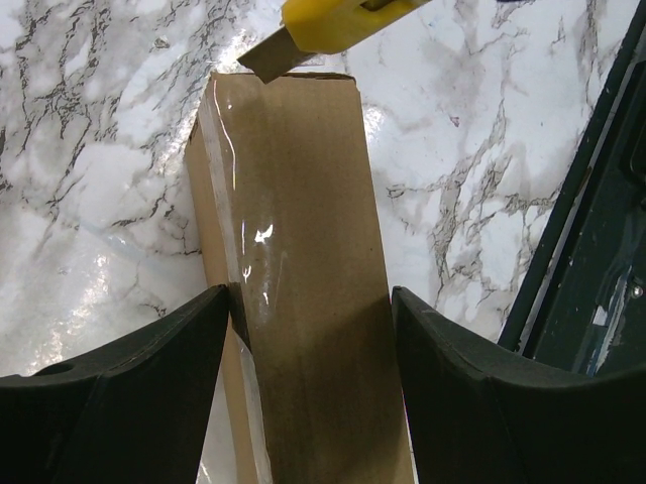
(1) Quick one: depth of the point at (423, 102)? [centimeters] A rough figure will do.
Solution: 26 centimeters
(2) What's the distance to the point at (439, 31) from the camera position? [centimeters] A rough figure will do.
Solution: 26 centimeters
(3) At what distance from the camera does the point at (225, 410) appear? [centimeters] A rough figure will do.
Solution: 21 centimeters
(4) From the camera's point of view, is the point at (386, 70) more than 30 centimeters away? Yes or no?
Solution: no
(5) What's the camera depth reading for the point at (263, 83)? [centimeters] A rough figure will do.
Solution: 11 centimeters
(6) Which lies at a shorter distance from the camera: the point at (292, 216) or the point at (460, 416)?
Solution: the point at (460, 416)
